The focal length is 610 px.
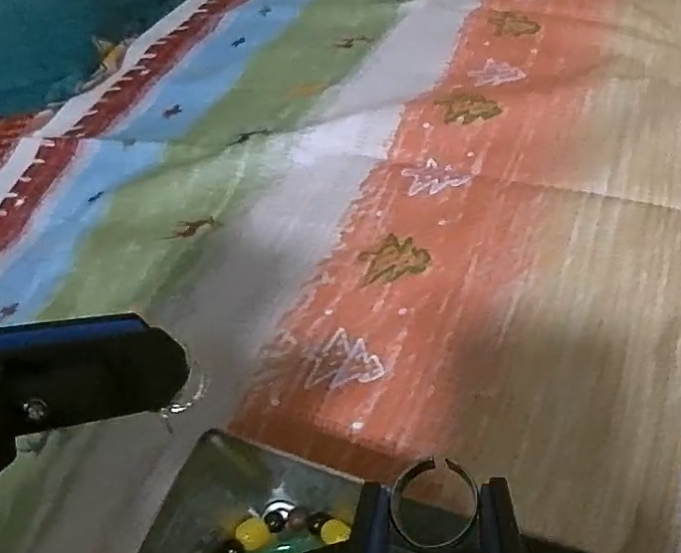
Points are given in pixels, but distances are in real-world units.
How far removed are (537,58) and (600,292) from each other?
9.48 inches

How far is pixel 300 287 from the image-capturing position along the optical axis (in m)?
0.338

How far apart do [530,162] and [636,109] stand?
94mm

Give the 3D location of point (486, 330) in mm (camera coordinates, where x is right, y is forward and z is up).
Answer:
(70, 289, -26)

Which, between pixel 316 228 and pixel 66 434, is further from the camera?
pixel 316 228

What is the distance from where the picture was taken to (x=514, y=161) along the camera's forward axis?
364 mm

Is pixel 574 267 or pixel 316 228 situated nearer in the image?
pixel 574 267

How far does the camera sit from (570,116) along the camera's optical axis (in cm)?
38.0

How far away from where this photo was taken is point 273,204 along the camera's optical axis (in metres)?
0.391

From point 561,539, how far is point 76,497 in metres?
0.232

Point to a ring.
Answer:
(434, 502)

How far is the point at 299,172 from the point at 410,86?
116 millimetres

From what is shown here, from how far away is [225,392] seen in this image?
0.985 ft

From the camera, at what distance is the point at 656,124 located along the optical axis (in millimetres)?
356

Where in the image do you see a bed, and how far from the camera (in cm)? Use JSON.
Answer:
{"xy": [644, 263], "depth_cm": 29.1}

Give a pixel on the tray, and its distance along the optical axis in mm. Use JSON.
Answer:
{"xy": [226, 472], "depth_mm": 221}

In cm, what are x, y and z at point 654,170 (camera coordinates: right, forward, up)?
(18.5, 33.0, 6.9)

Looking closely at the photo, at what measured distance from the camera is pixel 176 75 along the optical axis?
1.904 feet

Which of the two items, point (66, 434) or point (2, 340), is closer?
point (2, 340)

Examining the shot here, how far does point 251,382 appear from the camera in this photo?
300 mm
